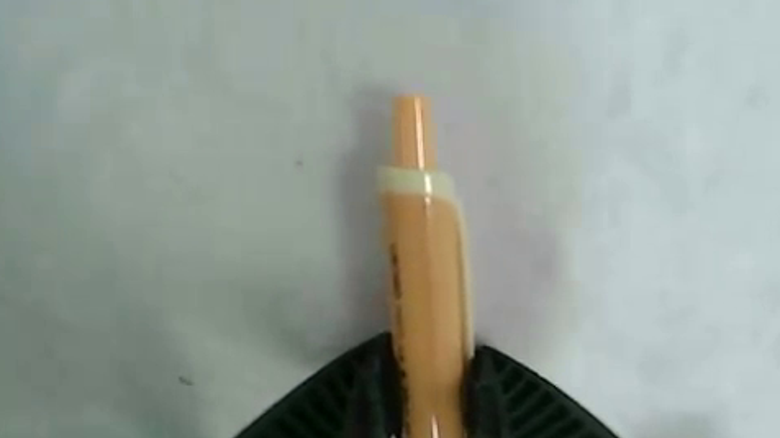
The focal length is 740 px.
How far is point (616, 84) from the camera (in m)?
0.142
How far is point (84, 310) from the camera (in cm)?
14.4
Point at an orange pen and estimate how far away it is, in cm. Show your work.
Location: (426, 287)
Edge pixels: (400, 374), (468, 369)
Size in the image = √((468 - 400)² + (374 - 369)²) = 68 px
Actual size ≈ 1.2 cm
Depth = focal length · actual size / size in the image = 740 · 1.2 / 68 = 13.1 cm
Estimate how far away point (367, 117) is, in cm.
13.9
